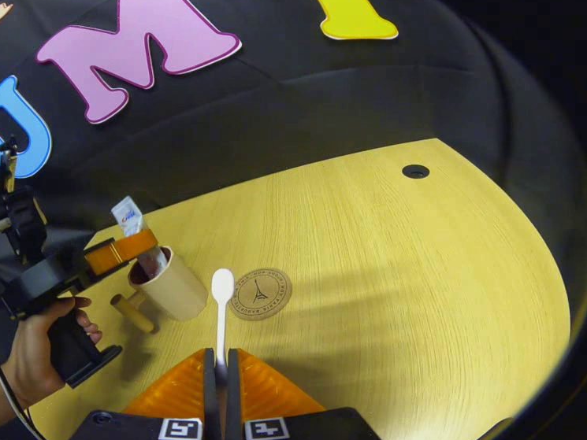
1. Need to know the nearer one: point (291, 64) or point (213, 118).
point (291, 64)
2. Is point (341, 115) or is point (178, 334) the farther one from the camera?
point (341, 115)
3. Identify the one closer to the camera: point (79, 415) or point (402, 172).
point (79, 415)
